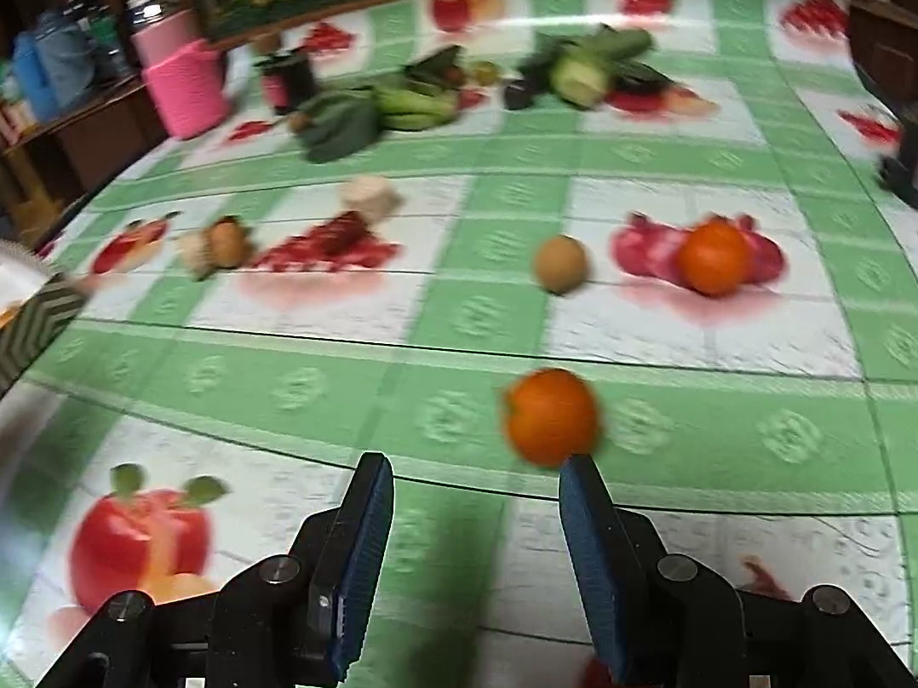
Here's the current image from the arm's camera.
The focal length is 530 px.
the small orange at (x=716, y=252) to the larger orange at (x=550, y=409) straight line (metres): 0.11
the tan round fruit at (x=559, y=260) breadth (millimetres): 25
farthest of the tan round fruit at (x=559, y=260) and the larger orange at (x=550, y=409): tan round fruit
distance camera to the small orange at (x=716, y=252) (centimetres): 20
